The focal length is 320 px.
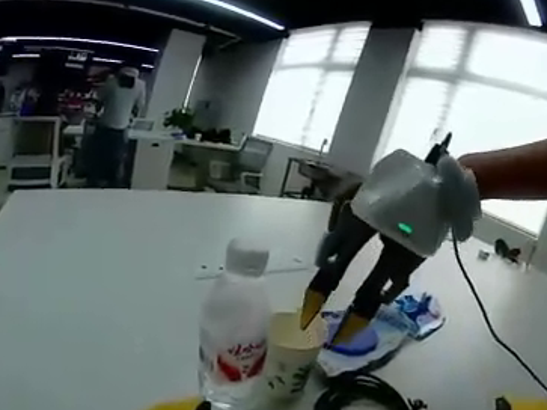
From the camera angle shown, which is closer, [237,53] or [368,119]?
[368,119]

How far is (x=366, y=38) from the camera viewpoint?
10.887ft

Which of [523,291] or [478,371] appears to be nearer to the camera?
[478,371]

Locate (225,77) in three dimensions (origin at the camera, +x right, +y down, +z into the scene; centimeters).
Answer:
(-106.0, -252.6, 593.3)

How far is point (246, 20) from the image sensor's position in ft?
15.740

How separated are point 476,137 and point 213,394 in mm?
2822

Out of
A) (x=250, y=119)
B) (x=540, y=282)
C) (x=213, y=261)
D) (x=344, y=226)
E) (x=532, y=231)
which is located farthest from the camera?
(x=250, y=119)

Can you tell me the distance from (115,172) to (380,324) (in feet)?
9.120

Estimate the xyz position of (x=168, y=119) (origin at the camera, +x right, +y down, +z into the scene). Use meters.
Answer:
(-1.311, -1.051, 3.626)

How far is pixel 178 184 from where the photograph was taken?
14.463 ft

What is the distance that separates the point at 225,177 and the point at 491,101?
2.828 meters

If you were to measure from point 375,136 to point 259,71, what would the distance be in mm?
2776

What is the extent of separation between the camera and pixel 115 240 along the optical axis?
61.4 cm

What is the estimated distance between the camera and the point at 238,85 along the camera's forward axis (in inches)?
215.79

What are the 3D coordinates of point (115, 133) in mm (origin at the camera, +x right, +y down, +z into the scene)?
(-1413, -667, 2502)

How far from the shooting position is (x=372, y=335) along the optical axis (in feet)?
1.444

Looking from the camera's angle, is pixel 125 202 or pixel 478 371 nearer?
pixel 478 371

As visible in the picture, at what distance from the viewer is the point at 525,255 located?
1371mm

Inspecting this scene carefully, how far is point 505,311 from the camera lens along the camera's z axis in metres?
0.662

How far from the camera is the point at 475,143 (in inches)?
90.77

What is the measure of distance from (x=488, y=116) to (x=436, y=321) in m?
2.478

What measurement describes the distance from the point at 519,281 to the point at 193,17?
231.18 inches

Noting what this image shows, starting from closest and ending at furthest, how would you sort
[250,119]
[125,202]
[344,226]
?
[344,226]
[125,202]
[250,119]
